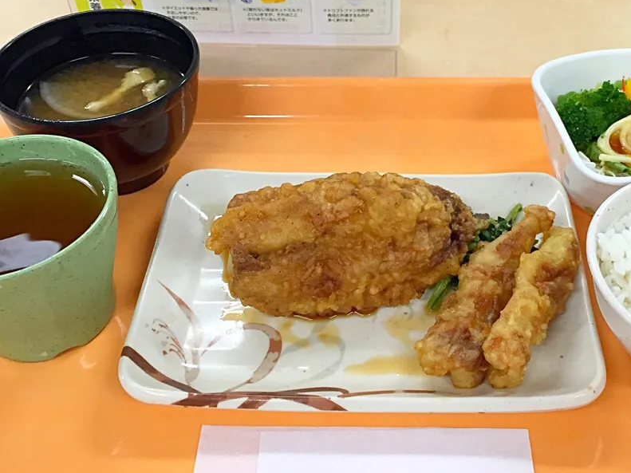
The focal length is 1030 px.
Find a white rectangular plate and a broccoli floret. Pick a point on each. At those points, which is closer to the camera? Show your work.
White rectangular plate: at (326, 348), depth ≈ 47.0 cm
Broccoli floret: at (592, 112), depth ≈ 52.0 cm
Depths: 47.0 < 52.0
Closer to the camera: white rectangular plate
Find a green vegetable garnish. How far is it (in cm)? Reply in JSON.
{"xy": [472, 246], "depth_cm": 49.6}
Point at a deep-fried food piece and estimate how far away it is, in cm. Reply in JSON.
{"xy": [341, 243], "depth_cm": 47.8}
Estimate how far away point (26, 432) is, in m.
0.440
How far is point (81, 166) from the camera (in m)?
0.465
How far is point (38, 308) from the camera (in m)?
0.434
